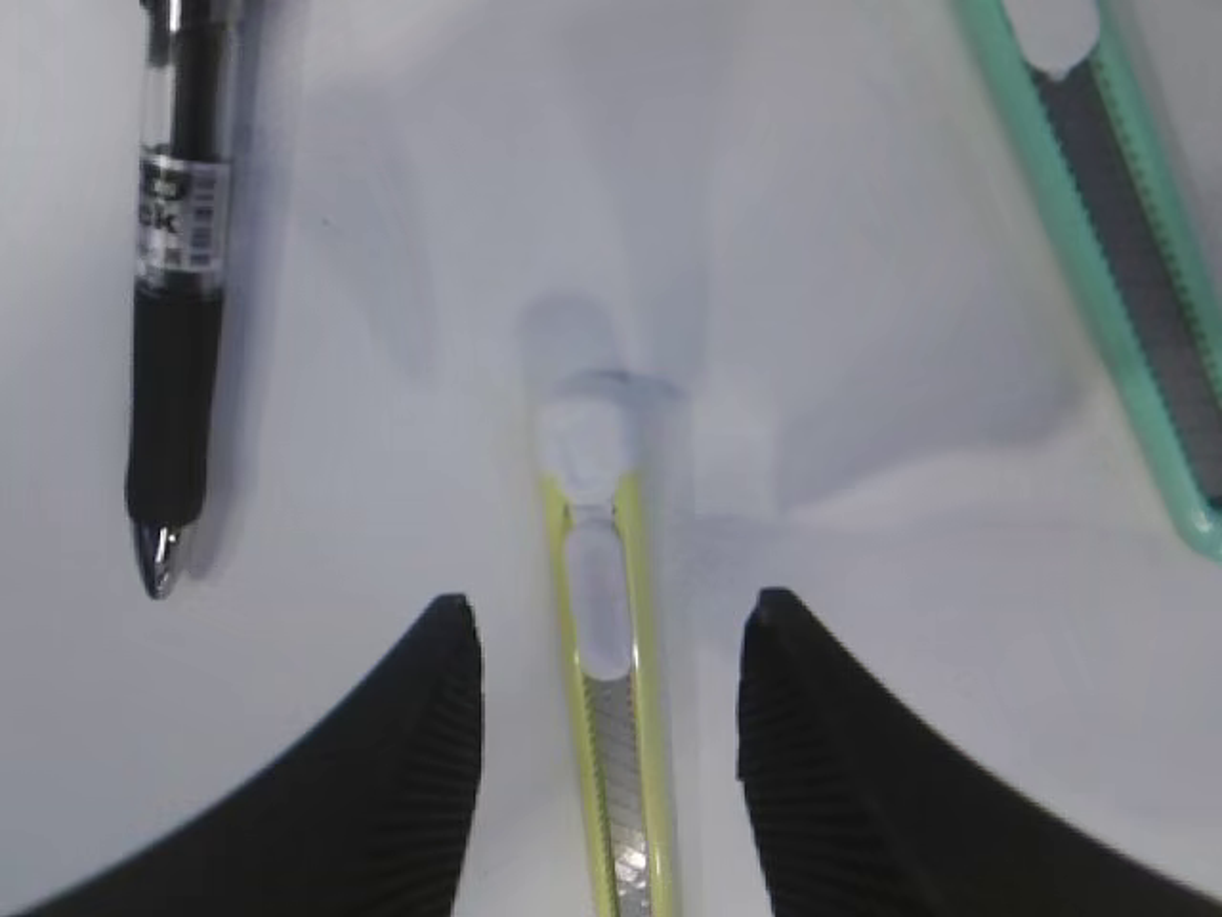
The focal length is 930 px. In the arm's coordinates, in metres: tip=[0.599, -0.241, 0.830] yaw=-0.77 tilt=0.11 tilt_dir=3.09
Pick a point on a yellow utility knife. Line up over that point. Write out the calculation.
Yellow utility knife: at (587, 430)
Spot straight below the gripper: (614, 526)
Error right in the picture ~ -0.003 m
Error up in the picture ~ 0.015 m
Picture right, in the arm's axes = (cos(yaw), sin(yaw)) = (cos(-0.77), sin(-0.77)) = (0.718, -0.696)
Picture up, in the arm's axes = (-sin(yaw), cos(yaw)) = (0.696, 0.718)
Move = error right * picture right + error up * picture up = -0.003 * (0.718, -0.696) + 0.015 * (0.696, 0.718) = (0.008, 0.013) m
Target = tip + move = (0.599, -0.241) + (0.008, 0.013) = (0.607, -0.228) m
Length of the move = sqrt(0.008**2 + 0.013**2) = 0.015 m
Lined up to begin with (within 0.02 m)? 0.015 < 0.02, so yes
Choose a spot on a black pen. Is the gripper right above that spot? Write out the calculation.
Black pen: at (193, 33)
Spot straight below the gripper: (614, 526)
Error right in the picture ~ -0.054 m
Error up in the picture ~ 0.066 m
Picture right, in the arm's axes = (cos(yaw), sin(yaw)) = (cos(-0.77), sin(-0.77)) = (0.718, -0.696)
Picture up, in the arm's axes = (-sin(yaw), cos(yaw)) = (0.696, 0.718)
Move = error right * picture right + error up * picture up = -0.054 * (0.718, -0.696) + 0.066 * (0.696, 0.718) = (0.007, 0.085) m
Target = tip + move = (0.599, -0.241) + (0.007, 0.085) = (0.606, -0.156) m
Length of the move = sqrt(0.007**2 + 0.085**2) = 0.085 m
Lined up (within 0.02 m)? 0.085 >= 0.02, so no
